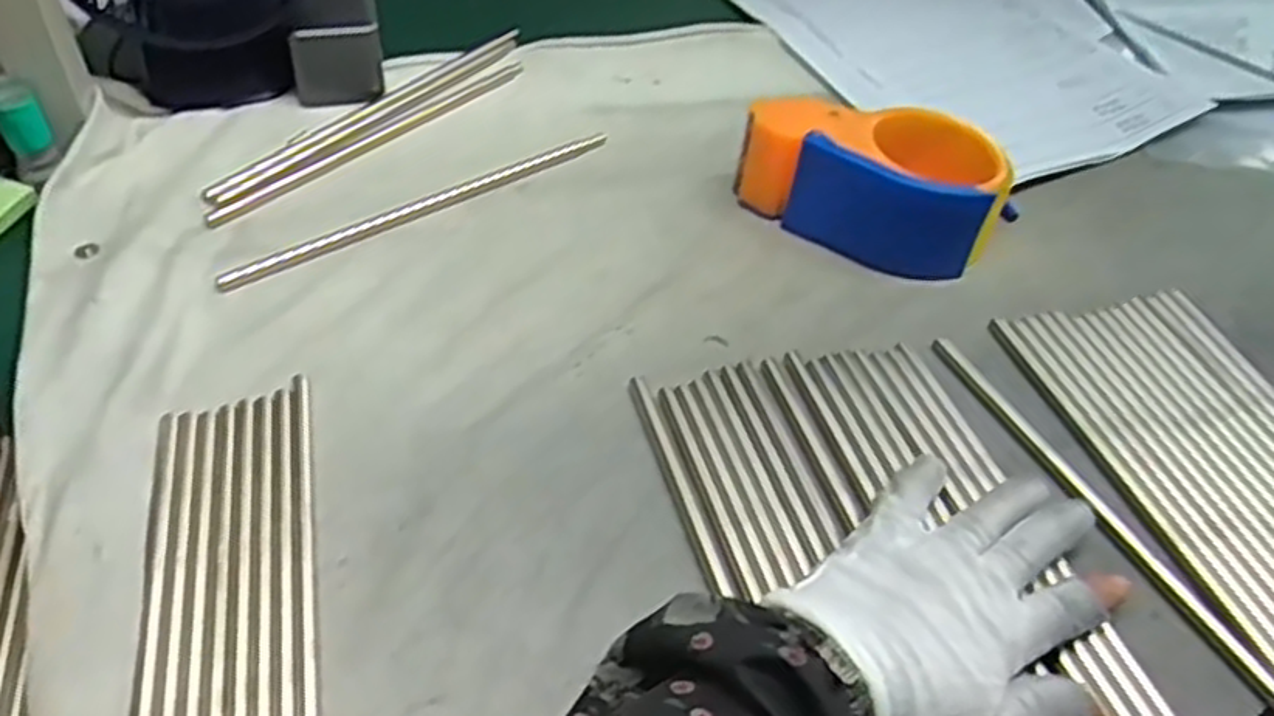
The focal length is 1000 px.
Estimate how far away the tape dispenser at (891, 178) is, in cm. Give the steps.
Opposite edges: (740, 154), (1009, 206)
Physical size ≈ 15.0 cm
Apparent size = √((1009 − 740)² + (206 − 154)²) = 274 px
Distance = focal length × physical size / apparent size = 1000 × 15.0 / 274 = 54.7 cm
